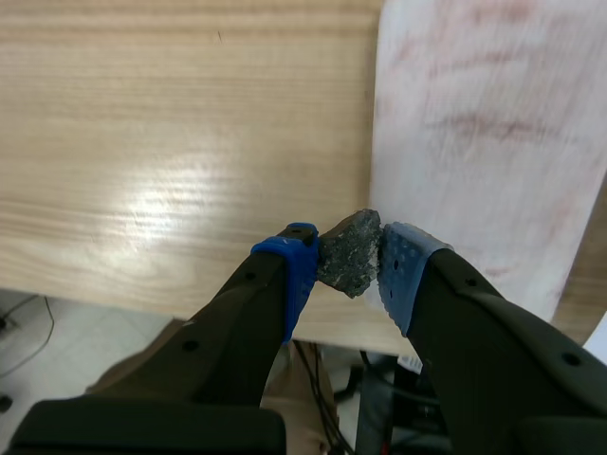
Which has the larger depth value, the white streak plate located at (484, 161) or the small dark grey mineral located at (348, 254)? The small dark grey mineral
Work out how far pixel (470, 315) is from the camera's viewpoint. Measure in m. 0.093 metres
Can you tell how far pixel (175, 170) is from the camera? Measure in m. 0.144 metres
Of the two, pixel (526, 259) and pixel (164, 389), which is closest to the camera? Pixel (164, 389)
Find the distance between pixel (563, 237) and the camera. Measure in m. 0.112 metres
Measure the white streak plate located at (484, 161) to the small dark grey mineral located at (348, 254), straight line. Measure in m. 0.057 metres
